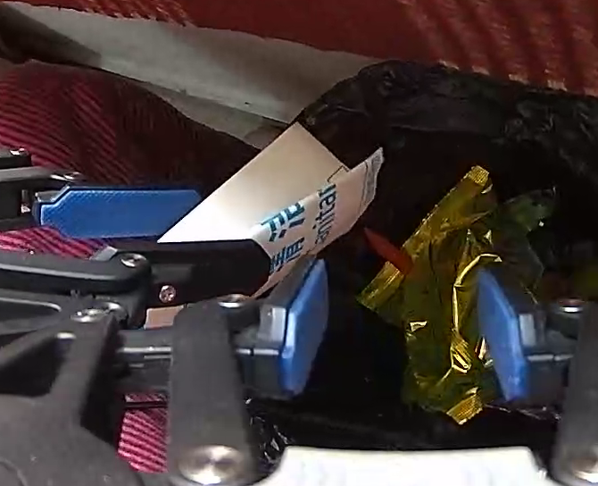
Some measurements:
Query: Quick one: depth of the black bag at (596, 152)?
1: 288.8 cm
2: 136.3 cm
3: 30.4 cm
4: 64.3 cm
Result: 3
Query: Quick one: depth of the sachet at (284, 196)?
1: 23.5 cm
2: 15.8 cm
3: 34.9 cm
Result: 1
Query: Quick one: depth of the yellow wrapper at (453, 304)?
1: 63.0 cm
2: 44.0 cm
Result: 2
Query: Quick one: depth of the point at (141, 173)?
1: 45.8 cm
2: 23.7 cm
Result: 1
